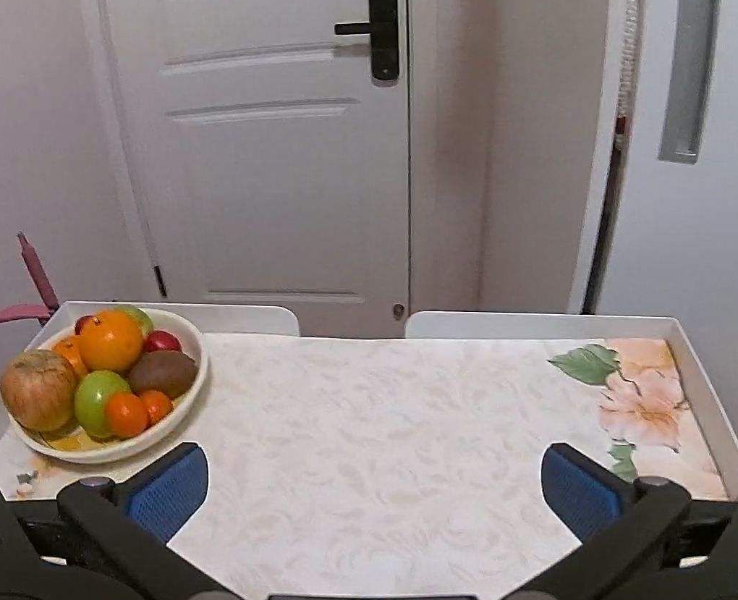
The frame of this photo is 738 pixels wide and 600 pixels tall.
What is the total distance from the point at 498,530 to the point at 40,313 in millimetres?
667

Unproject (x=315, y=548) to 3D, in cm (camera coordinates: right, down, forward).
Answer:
(-3.7, 17.0, 34.1)

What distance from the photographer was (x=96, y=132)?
1.269 meters

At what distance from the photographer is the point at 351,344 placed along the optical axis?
0.519 metres

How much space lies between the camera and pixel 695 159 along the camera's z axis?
1.510ft

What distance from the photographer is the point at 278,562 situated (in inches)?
13.08

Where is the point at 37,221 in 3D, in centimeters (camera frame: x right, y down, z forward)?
(-75.4, -18.6, 105.8)

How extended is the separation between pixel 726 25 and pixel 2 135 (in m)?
1.227

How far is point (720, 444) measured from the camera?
363 millimetres

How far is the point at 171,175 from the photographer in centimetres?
137.9

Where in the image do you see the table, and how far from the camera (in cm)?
(400,427), 43.4 cm

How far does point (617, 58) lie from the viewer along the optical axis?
415 millimetres

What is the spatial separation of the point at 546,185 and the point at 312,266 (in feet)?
3.035

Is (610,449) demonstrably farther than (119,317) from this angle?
No

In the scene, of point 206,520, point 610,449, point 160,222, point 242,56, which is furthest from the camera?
point 160,222

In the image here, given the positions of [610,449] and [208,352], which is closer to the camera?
[610,449]

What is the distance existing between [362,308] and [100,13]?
1112 mm

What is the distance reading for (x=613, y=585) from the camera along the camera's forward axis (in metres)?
0.060
